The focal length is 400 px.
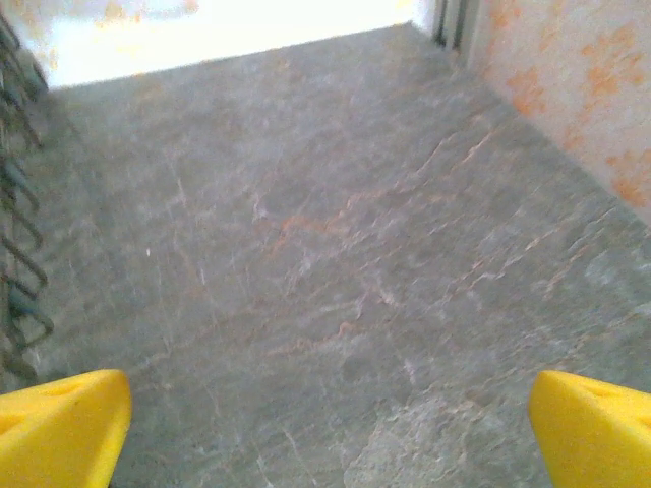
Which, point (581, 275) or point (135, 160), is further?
point (135, 160)

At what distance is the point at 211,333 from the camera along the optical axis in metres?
0.207

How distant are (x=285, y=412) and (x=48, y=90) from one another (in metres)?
0.402

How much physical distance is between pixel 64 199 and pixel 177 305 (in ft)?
0.457

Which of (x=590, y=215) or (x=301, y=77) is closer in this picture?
(x=590, y=215)

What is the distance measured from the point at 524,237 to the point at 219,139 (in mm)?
236

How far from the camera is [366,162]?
11.48 inches

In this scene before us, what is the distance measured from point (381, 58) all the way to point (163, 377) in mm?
350

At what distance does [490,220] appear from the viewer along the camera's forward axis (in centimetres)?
24.8

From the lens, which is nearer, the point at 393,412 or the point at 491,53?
the point at 393,412

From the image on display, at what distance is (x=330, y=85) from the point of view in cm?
36.6

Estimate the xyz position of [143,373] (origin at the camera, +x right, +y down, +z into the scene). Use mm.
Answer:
(-91, 65, 194)

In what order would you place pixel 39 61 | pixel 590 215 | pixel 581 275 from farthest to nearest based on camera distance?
pixel 39 61
pixel 590 215
pixel 581 275

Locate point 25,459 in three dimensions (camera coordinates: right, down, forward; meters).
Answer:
(-0.049, 0.035, 0.064)

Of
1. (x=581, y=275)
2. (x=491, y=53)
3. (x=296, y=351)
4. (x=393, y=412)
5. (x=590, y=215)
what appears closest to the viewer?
(x=393, y=412)

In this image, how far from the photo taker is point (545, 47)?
1.170 ft

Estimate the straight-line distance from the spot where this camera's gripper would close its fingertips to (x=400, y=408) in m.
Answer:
0.098

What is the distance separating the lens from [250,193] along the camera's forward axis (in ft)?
0.904

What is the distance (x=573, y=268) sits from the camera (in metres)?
0.220

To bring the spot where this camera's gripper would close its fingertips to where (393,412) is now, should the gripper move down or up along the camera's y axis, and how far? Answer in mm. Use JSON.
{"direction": "down", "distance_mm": 41}

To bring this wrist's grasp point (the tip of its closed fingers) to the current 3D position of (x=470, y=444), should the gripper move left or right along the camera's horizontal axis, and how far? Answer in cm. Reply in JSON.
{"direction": "right", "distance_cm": 5.9}

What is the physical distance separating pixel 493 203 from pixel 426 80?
0.164 metres

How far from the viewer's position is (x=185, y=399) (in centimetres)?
18.5

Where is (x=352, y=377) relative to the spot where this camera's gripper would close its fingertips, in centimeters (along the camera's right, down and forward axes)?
(1.0, 2.9, 9.4)

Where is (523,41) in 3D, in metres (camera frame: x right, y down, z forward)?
(0.187, -0.193, 0.380)

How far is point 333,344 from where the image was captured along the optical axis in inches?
7.83

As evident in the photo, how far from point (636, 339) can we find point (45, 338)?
0.302 meters
